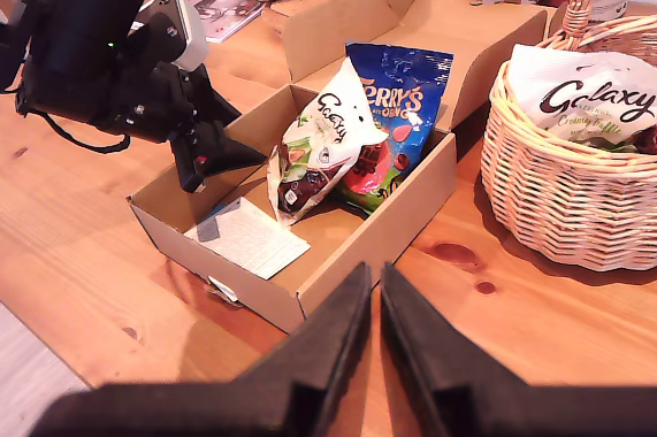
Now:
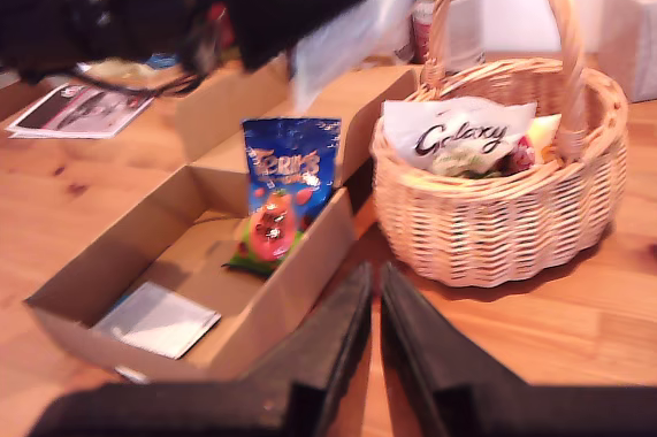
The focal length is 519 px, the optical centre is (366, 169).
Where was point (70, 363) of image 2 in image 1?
[162, 261]
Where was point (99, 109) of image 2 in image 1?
[210, 13]
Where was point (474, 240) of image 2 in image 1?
[593, 219]
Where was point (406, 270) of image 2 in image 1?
[505, 234]
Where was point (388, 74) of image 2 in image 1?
[513, 13]
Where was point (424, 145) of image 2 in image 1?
[552, 101]
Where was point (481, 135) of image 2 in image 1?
[622, 100]
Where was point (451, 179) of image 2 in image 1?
[580, 147]
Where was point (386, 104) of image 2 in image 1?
[516, 47]
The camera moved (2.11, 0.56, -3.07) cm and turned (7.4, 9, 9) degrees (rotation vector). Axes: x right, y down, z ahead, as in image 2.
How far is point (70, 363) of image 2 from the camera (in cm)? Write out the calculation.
In image 1: (162, 261)
Lens distortion: small
Corrected for the turn = (162, 261) rotated by (-7.4, -9, -9) degrees = (76, 384)
Disparity in y = 384 - 363 = 21 px
Pixels from centre = 384 - 169 = 215 px
Depth = (focal length × move down - pixels from centre × move ahead) / disparity = (519 × 0.56 - 215 × (-3.07)) / 21 = (290.64 - (-660.05)) / 21 = 950.69 / 21 = 45.3 cm
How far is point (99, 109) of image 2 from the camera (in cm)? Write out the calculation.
In image 1: (210, 13)
Lens distortion: small
Corrected for the turn = (210, 13) rotated by (-7.4, -9, -9) degrees = (103, 109)
Disparity in x = 103 - 99 = 4 px, too small to triangulate
Estimated depth ≈ 88.0 cm
